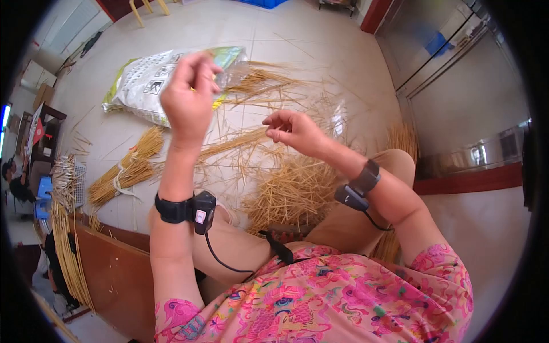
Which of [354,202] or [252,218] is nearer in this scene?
[354,202]

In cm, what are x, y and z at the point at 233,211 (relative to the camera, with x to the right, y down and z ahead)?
(-15.1, 19.2, 73.9)

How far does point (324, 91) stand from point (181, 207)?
33.50 inches

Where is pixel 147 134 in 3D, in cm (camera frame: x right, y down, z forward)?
(-62.2, -16.7, 73.9)

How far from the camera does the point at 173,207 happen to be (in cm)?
22.9

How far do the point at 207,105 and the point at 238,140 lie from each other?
1.935 ft

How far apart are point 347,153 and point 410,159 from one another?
0.18 metres

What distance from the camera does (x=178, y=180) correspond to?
22.3 cm

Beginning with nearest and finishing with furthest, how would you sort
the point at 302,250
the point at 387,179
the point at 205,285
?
the point at 387,179, the point at 302,250, the point at 205,285

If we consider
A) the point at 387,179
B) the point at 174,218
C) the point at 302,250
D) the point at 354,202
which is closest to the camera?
the point at 174,218

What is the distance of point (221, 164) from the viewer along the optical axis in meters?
0.78

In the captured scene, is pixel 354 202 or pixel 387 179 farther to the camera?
pixel 354 202

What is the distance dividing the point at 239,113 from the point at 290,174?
379 mm

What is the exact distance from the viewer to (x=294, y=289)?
9.09 inches

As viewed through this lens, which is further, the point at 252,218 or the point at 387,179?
the point at 252,218

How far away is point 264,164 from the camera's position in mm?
772

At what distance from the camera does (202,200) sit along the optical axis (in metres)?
0.24

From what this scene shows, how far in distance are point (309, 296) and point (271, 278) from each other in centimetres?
8.9

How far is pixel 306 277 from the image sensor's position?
27.2 centimetres

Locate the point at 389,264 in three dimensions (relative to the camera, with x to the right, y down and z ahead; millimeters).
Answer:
(216, 174, 220)

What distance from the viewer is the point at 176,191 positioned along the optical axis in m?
0.23

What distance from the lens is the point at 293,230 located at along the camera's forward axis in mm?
561

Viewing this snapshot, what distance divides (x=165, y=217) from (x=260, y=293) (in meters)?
0.20
